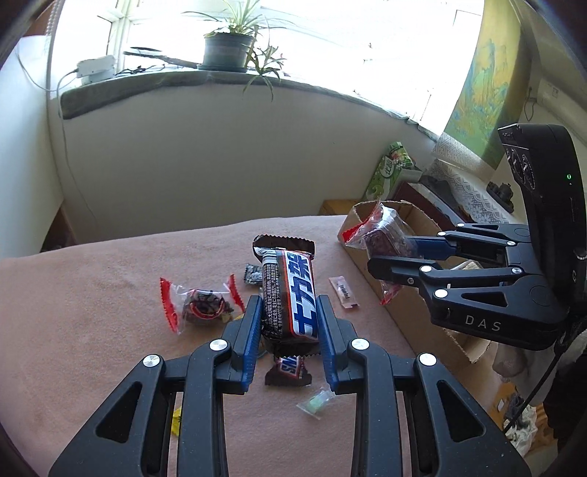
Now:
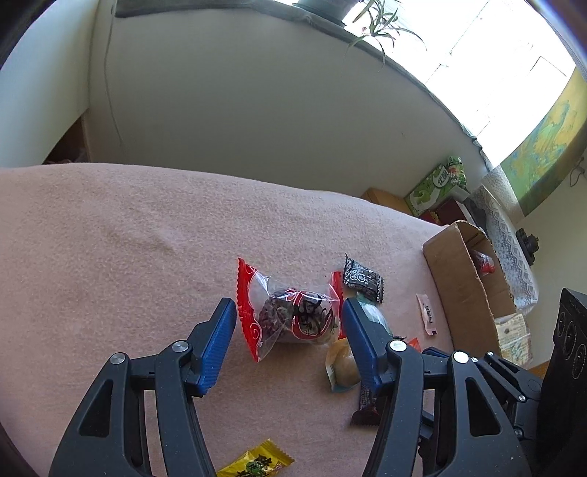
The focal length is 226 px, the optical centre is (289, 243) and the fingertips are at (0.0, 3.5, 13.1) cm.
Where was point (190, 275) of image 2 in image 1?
[145, 297]
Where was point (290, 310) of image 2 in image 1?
[190, 299]
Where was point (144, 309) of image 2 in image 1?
[122, 320]
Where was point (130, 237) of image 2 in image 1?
[110, 283]
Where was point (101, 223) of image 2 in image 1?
[92, 279]
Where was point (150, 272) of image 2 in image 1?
[123, 300]
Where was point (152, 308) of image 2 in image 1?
[126, 319]
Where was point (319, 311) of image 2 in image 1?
[211, 299]
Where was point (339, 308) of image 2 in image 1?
[236, 298]
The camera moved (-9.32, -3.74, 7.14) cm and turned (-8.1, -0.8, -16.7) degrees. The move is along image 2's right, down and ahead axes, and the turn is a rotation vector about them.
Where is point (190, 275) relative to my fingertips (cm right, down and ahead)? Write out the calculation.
Same point in image 1: (145, 297)
Lens distortion: large, but it has little effect on this depth
Corrected for the turn = (145, 297) rotated by (8.1, 0.8, 16.7) degrees = (146, 222)
Parallax in y = 222 − 275 = -53 px
Pixels from centre = 222 − 243 = -21 px
Depth = (focal length × move down − pixels from centre × move ahead) / parallax = (226 × (-3.74) − (-21) × 7.14) / (-53) = (-845.24 − (-149.94)) / (-53) = -695.3 / (-53) = 13.1 cm
Right of the camera ≈ -6.2 cm
Down from the camera ≈ 2.0 cm
Offset = (right, down, depth) − fingertips = (-6.2, 2.0, 13.1) − (0.0, 3.5, 13.1) = (-6.2, -1.5, 0.0) cm
Between the fingers? no
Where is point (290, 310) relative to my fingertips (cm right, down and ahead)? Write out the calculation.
Same point in image 1: (190, 299)
Lens distortion: too large to triangulate
Estimated depth ≈ 11.7 cm
Right of the camera = (x − centre x) × depth / focal length = (290 − 289) × 11.7 / 226 = 0.1 cm
Down from the camera = (y − centre y) × depth / focal length = (310 − 243) × 11.7 / 226 = 3.5 cm
Offset = (right, down, depth) − fingertips = (0.1, 3.5, 11.7) − (0.0, 3.5, 13.1) = (0.1, 0.0, -1.4) cm
Between the fingers? yes
